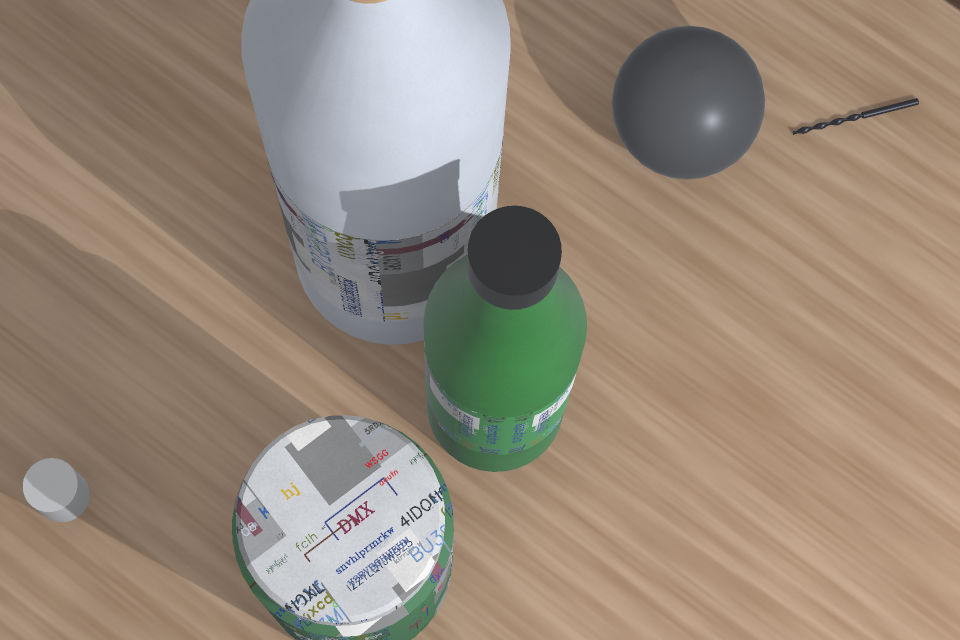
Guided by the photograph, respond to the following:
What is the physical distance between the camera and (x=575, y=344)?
678mm

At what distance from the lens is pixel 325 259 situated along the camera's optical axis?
0.72 meters

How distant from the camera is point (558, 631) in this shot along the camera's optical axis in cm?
79.7

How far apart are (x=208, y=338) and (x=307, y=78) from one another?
26.5 centimetres

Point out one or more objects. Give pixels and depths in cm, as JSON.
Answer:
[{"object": "ball", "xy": [688, 102], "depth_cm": 79.1}]

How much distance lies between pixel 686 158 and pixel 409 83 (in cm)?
24.9

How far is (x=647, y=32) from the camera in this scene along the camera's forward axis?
34.17 inches

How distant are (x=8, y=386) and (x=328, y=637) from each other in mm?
212

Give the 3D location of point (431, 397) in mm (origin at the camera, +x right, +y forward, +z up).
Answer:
(-19, 751, -31)

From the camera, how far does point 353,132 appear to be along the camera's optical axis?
1.943ft

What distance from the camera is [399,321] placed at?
0.79 metres

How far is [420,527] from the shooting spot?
682 millimetres

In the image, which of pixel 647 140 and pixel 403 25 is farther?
pixel 647 140

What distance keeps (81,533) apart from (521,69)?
0.29m

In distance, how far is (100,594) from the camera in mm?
797

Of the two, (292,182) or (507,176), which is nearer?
(292,182)

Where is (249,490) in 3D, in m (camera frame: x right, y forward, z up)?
(-0.084, 0.684, -0.062)

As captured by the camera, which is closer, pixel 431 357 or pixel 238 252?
pixel 431 357
